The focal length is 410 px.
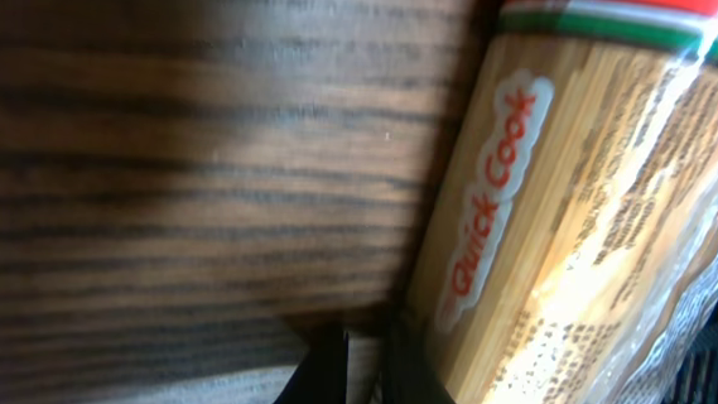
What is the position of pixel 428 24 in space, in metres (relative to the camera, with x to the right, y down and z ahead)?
(0.013, -0.034, 0.077)

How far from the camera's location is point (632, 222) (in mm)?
73

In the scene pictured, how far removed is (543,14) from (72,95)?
0.07m

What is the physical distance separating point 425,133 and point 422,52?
16 millimetres

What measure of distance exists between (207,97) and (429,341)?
0.07m

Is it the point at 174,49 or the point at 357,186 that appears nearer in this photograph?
the point at 174,49

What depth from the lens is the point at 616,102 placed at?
64 mm

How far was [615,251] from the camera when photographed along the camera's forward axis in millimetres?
75

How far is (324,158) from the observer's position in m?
0.08

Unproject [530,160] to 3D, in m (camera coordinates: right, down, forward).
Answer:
(0.030, -0.007, 0.072)

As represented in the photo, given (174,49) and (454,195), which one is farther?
(454,195)

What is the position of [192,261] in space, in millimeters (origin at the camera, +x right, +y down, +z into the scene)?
(-31, 11, 76)

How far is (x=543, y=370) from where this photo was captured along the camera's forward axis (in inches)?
3.35

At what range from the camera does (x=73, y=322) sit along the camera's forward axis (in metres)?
0.07

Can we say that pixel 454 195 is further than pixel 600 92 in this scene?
Yes

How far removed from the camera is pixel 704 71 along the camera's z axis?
0.206ft

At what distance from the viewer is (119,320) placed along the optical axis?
0.245 ft

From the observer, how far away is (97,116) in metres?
0.06

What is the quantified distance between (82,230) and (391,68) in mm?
61

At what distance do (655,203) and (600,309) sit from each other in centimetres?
2.3

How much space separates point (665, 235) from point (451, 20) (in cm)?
5.8
